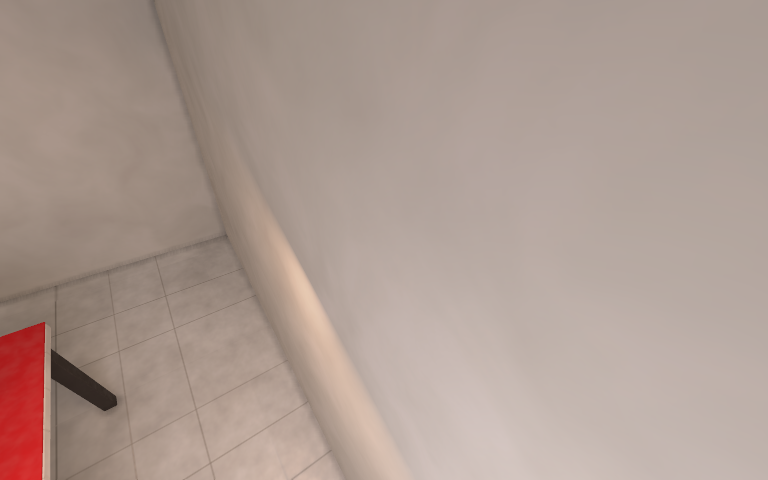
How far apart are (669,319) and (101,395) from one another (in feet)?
7.568

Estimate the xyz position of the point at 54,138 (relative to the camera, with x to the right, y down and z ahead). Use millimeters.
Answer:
(-1817, -560, 1680)

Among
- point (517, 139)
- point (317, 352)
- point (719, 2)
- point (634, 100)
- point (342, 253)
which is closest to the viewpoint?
point (719, 2)

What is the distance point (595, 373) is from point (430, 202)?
200 mm

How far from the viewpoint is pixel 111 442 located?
159.8 cm

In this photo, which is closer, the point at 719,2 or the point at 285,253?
the point at 719,2

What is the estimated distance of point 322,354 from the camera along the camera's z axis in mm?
1034

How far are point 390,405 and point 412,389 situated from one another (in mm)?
155

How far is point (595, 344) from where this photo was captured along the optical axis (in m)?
0.222

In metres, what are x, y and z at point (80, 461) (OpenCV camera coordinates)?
(-1.523, 1.112, 1.529)

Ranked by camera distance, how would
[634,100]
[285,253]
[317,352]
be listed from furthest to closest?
[317,352], [285,253], [634,100]

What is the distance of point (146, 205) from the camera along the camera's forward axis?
2.180 metres

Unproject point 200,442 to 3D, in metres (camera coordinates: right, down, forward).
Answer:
(-0.993, 1.095, 1.648)

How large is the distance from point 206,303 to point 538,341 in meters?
2.461

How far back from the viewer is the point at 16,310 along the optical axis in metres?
2.011

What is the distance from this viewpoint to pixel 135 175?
6.629ft

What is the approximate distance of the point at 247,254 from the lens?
1898 mm

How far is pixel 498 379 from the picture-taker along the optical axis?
324mm

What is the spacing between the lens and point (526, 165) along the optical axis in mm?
220

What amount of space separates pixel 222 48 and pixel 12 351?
4.727 ft

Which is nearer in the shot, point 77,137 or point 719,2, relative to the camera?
point 719,2

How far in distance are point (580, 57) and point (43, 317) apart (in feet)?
9.976

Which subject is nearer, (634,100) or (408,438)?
(634,100)
